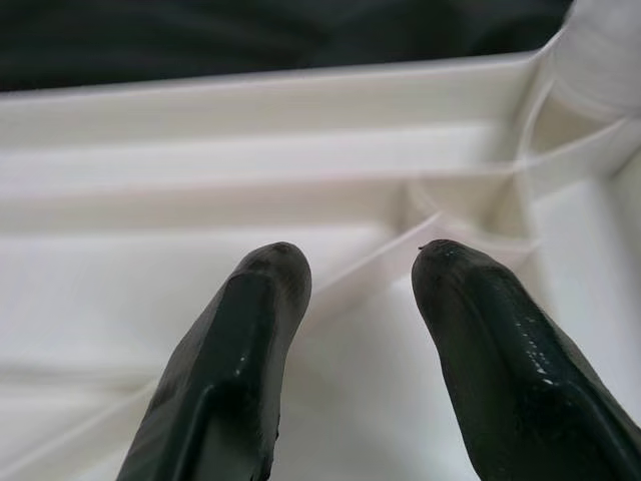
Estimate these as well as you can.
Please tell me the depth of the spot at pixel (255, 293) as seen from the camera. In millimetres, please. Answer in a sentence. The camera sees the spot at pixel (255, 293) at a depth of 70mm.
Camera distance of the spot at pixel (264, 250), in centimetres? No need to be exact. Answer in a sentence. Looking through the camera, the spot at pixel (264, 250) is about 9cm away.
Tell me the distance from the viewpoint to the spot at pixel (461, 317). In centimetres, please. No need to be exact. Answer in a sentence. In this image, the depth of the spot at pixel (461, 317) is roughly 7cm.
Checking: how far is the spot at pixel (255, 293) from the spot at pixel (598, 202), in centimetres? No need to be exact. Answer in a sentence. The vector from the spot at pixel (255, 293) to the spot at pixel (598, 202) has a length of 14cm.
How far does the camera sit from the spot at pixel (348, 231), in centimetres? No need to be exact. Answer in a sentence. The spot at pixel (348, 231) has a depth from the camera of 16cm.
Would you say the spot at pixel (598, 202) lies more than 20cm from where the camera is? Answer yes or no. No
